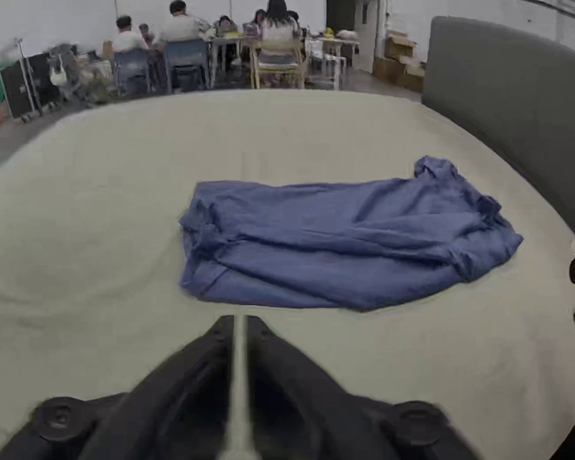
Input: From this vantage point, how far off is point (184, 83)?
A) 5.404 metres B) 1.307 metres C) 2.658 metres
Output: C
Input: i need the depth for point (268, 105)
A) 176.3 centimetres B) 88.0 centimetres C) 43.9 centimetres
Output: B
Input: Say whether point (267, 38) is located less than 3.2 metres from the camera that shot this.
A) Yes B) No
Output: A
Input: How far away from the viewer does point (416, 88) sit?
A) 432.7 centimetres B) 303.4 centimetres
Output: A
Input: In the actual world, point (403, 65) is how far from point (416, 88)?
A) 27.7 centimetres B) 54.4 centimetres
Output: B
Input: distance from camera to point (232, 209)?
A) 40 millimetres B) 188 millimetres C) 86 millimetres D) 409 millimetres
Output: D
